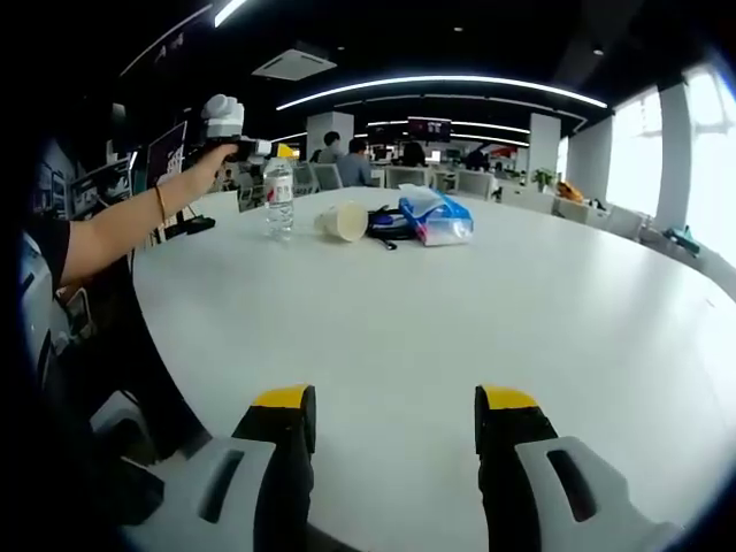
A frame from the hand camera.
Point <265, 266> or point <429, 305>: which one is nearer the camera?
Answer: Point <429, 305> is the nearer one.
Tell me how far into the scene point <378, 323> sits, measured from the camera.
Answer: Close to 23 cm.
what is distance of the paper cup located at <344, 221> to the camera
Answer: It's roughly 41 cm from the lens.
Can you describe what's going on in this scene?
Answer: A gripper with yellow-tipped jaws faces a white table holding a few everyday items, including a bottle, a cup and a blue and white package. At the left, a person's arm reaches out holding a white and black device near the bottle. Behind the table is an open-plan office with a dark ceiling, long strip lights, people seated at desks and bright windows on the right.
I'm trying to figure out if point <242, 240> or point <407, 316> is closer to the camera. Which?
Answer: Point <407, 316> sits closer.
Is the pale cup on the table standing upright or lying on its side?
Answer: Lying on its side
